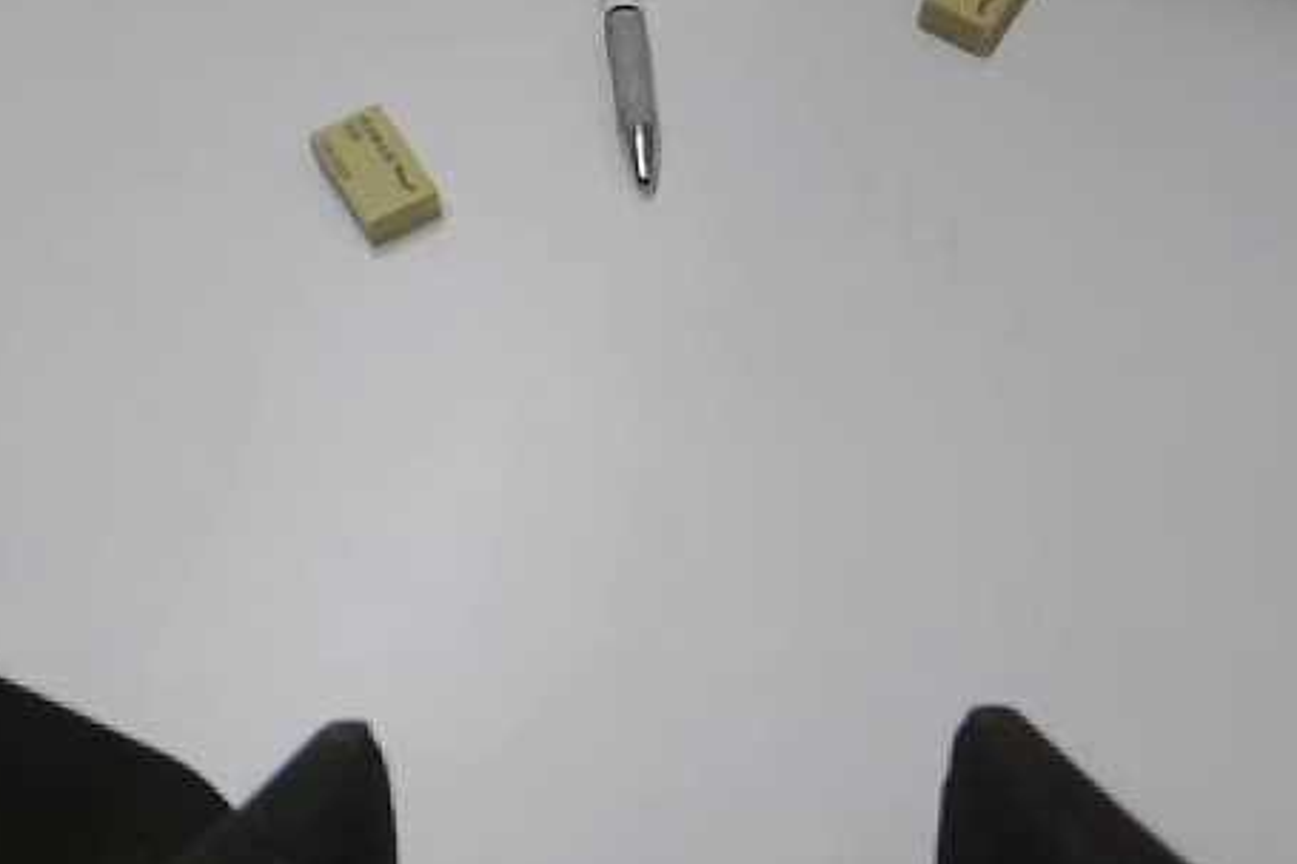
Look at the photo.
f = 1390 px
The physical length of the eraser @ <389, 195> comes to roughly 33 millimeters.
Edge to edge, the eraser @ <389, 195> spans 22 millimeters.
